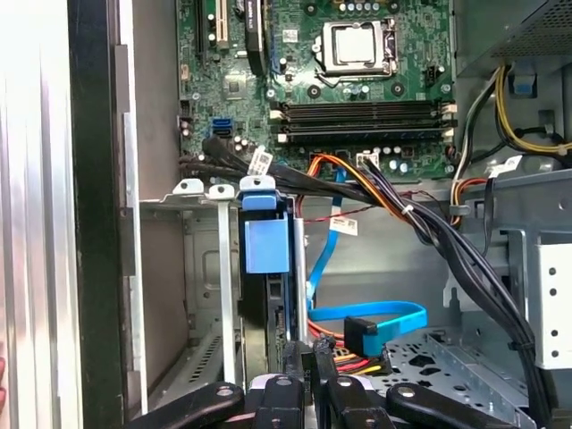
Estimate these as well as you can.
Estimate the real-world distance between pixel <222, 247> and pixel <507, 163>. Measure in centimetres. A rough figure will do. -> 21 centimetres
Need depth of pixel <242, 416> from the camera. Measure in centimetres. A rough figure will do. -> 10 centimetres
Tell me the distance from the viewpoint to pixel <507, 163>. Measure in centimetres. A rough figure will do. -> 24 centimetres
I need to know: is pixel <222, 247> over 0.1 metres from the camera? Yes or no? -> yes
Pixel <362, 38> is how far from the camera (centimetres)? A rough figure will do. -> 31 centimetres
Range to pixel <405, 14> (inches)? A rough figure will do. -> 12 inches
